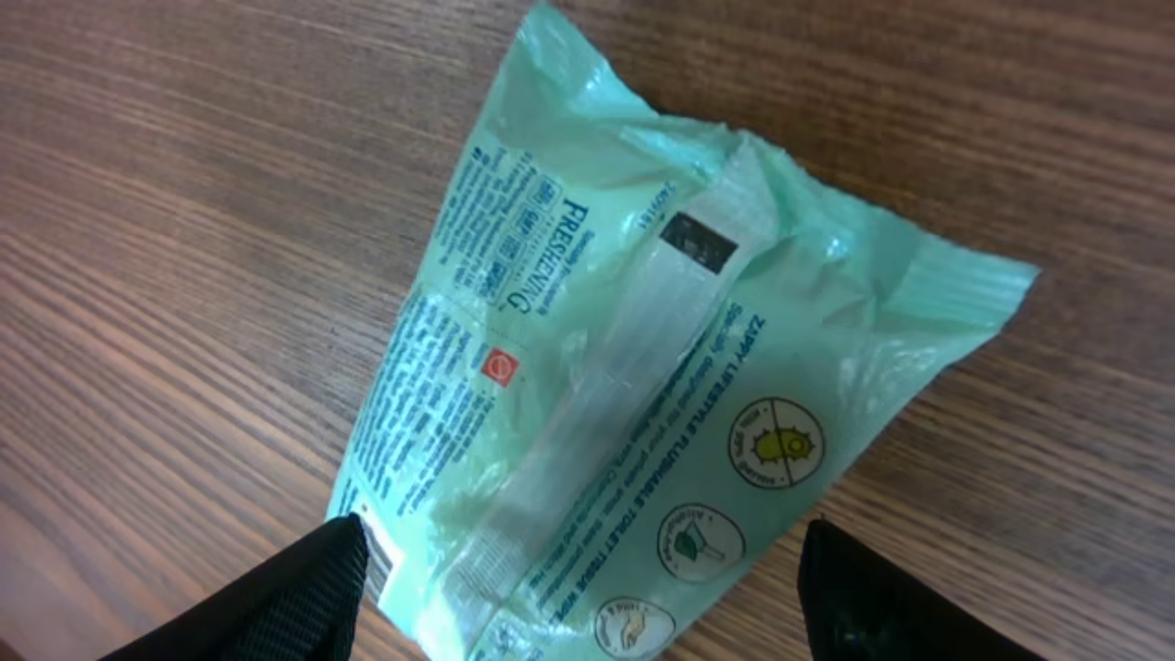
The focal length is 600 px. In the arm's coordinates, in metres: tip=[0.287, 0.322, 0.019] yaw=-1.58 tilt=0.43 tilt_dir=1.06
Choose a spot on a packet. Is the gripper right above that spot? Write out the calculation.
Packet: at (680, 324)
Where the gripper would land: (580, 547)
Offset right in the image ~ 0.015 m
Offset up in the image ~ 0.037 m
Image right, in the arm's axes = (cos(yaw), sin(yaw)) = (cos(-1.58), sin(-1.58)) = (-0.009, -1.000)
Image up, in the arm's axes = (-sin(yaw), cos(yaw)) = (1.000, -0.009)
Move = offset right * image right + offset up * image up = 0.015 * (-0.009, -1.000) + 0.037 * (1.000, -0.009) = (0.037, -0.015) m
Goal = tip + move = (0.287, 0.322) + (0.037, -0.015) = (0.324, 0.307) m
Length of the move = sqrt(0.037**2 + (-0.015)**2) = 0.040 m
Lined up (within 0.02 m)? 0.040 >= 0.02, so no
